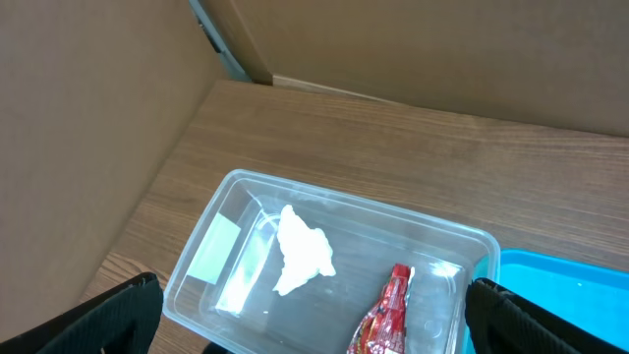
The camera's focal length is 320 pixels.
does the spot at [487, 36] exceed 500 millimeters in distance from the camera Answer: No
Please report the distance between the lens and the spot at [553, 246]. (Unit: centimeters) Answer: About 37.6 centimeters.
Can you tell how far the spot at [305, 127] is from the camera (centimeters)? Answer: The depth is 55.4 centimeters.
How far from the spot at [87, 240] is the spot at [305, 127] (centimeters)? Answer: Estimated: 39.3 centimeters.
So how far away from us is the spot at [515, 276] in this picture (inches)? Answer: Looks like 14.3 inches.
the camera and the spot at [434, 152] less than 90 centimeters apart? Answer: Yes
